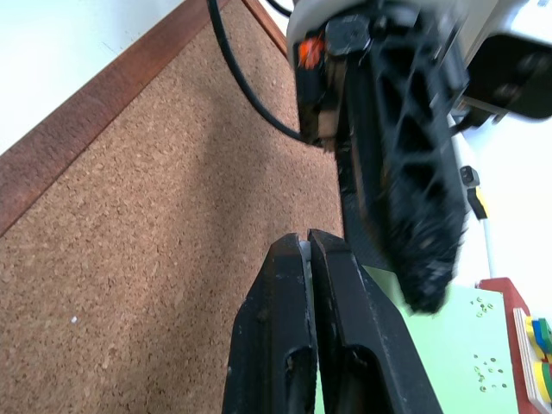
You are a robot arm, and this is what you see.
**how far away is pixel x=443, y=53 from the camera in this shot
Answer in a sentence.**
The distance between the lens and pixel x=443, y=53 is 10.3 centimetres.

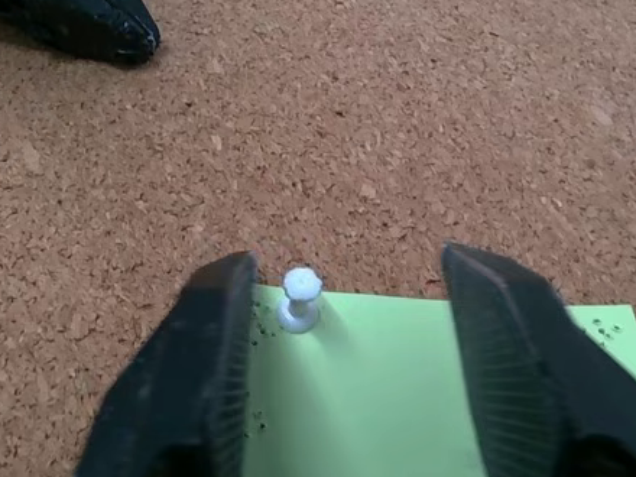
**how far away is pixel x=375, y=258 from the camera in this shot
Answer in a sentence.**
The distance between the lens and pixel x=375, y=258 is 11.5 centimetres.

